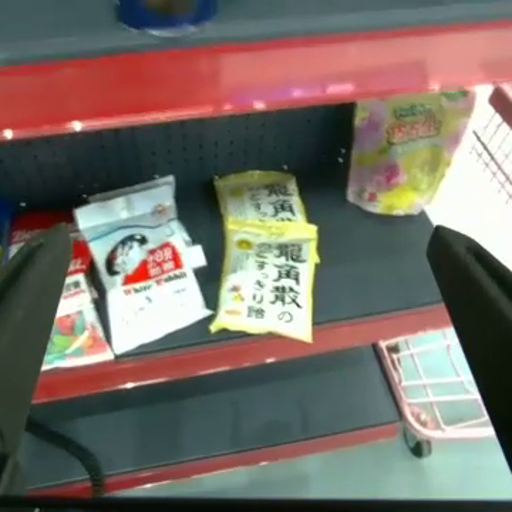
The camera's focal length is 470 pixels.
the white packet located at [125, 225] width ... 122 mm.
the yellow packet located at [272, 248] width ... 122 mm.
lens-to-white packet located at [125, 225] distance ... 667 mm.
